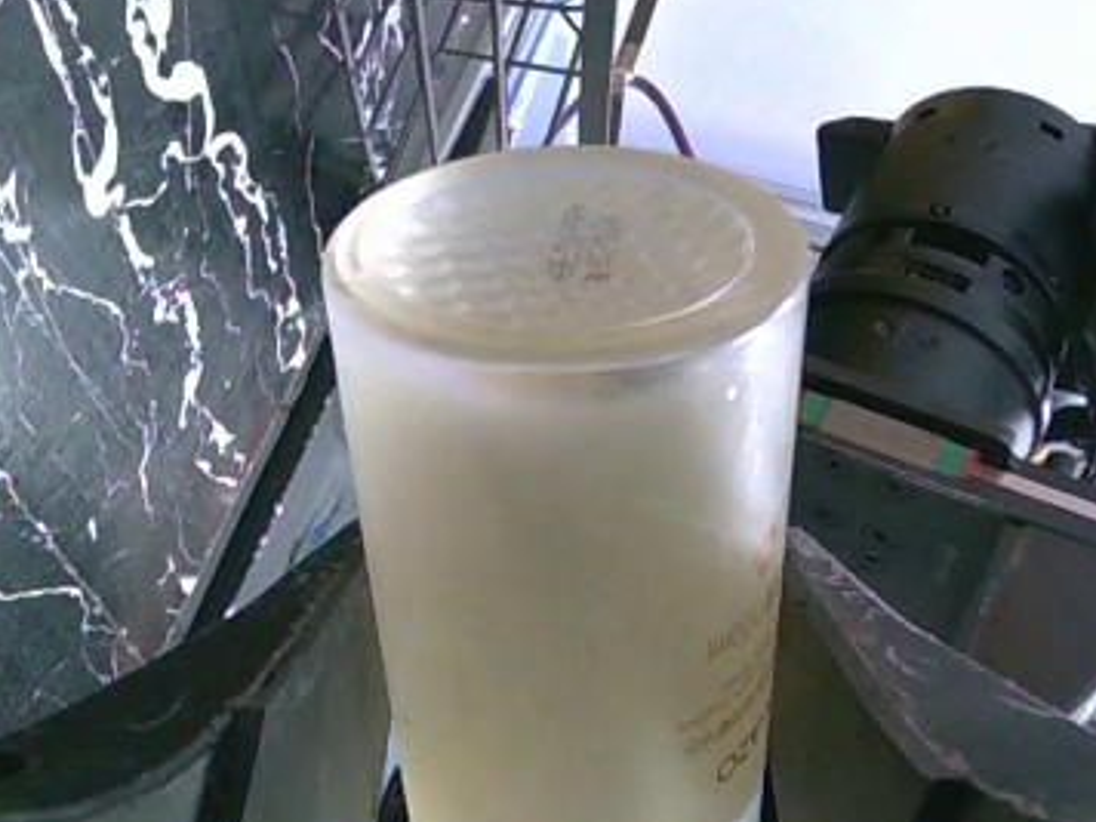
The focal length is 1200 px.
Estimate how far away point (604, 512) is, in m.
0.098
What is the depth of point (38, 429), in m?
0.322
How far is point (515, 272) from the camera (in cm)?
10.0
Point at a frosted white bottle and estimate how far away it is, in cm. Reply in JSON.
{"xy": [568, 327], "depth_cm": 9.3}
